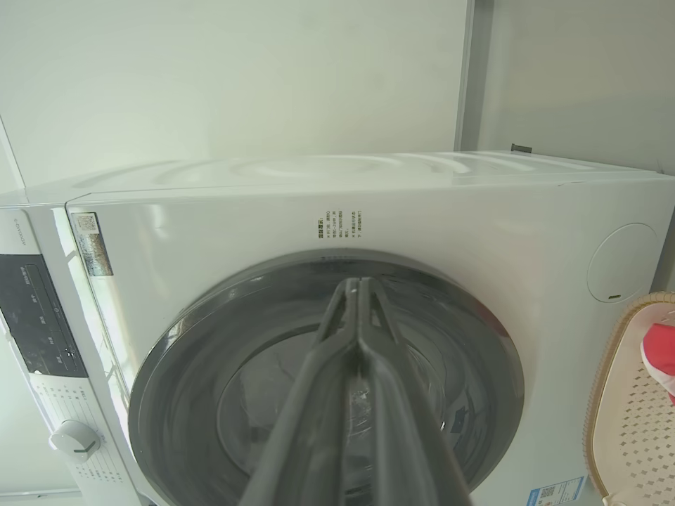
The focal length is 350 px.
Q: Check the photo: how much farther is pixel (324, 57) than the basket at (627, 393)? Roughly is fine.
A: Looks like 22 inches.
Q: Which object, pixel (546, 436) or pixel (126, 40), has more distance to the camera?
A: Pixel (126, 40) lies farther out.
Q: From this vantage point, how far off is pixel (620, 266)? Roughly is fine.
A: 17 inches or so.
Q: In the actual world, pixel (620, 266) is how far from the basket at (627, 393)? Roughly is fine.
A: Somewhere around 7 inches.
